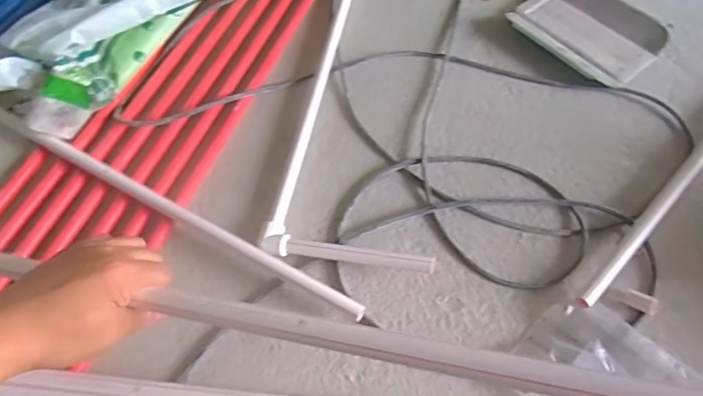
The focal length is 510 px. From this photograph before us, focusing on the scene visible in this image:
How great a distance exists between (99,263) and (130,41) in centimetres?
59.4

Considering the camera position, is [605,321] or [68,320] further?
[605,321]

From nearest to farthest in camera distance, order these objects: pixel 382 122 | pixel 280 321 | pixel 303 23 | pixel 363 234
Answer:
pixel 280 321 < pixel 363 234 < pixel 382 122 < pixel 303 23

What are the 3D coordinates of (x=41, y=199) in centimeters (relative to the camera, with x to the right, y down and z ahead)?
(-45.3, 0.0, 78.5)

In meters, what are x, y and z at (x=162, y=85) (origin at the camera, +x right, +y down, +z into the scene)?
(-0.319, -0.193, 0.880)

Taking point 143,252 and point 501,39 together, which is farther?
point 501,39

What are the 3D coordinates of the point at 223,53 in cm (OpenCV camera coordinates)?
(-22.9, -26.1, 92.1)

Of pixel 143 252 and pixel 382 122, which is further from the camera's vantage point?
pixel 382 122

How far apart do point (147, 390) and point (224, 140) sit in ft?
1.236

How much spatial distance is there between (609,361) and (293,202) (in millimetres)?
453

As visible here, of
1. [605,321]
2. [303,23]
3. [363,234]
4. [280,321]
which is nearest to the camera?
[280,321]

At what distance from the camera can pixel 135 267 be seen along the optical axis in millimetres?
416

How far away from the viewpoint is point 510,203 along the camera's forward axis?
2.326 ft

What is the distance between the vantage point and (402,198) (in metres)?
0.740

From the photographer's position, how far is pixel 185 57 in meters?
0.913

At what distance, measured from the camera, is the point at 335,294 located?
0.640m

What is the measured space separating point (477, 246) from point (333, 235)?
202 mm

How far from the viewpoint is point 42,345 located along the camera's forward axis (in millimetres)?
377

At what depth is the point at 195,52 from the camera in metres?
0.921

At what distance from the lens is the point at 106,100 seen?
2.748 ft

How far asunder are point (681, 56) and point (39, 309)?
963 mm

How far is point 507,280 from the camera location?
0.658 m

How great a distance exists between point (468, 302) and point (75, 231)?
0.541 m
